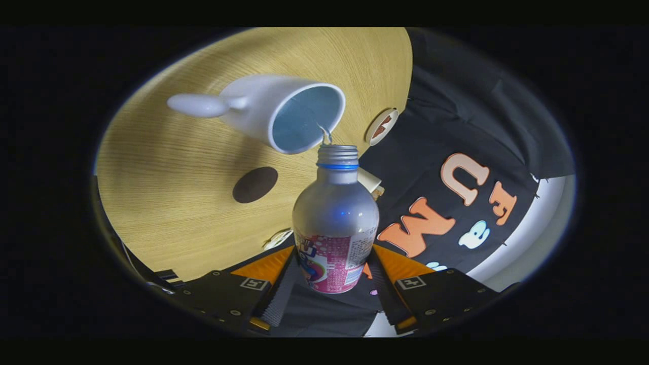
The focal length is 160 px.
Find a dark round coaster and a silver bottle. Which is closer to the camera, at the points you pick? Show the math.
Dark round coaster: at (255, 184), depth ~ 28.5 cm
Silver bottle: at (335, 222), depth ~ 10.0 cm
Depths: 10.0 < 28.5
Closer: silver bottle
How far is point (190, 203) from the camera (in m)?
0.17
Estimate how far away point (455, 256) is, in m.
0.62
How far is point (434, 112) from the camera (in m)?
0.72
